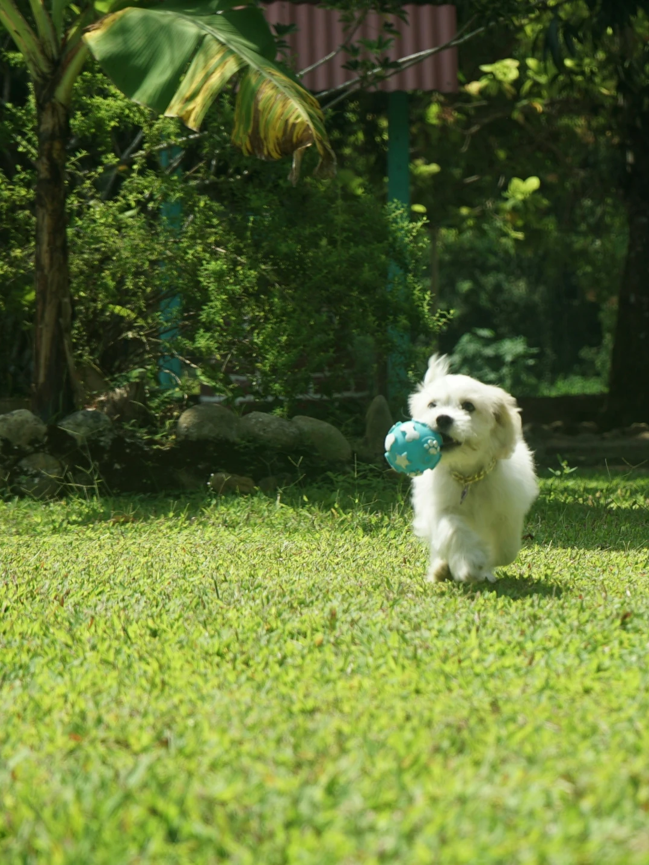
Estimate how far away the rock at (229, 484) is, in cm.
991.4
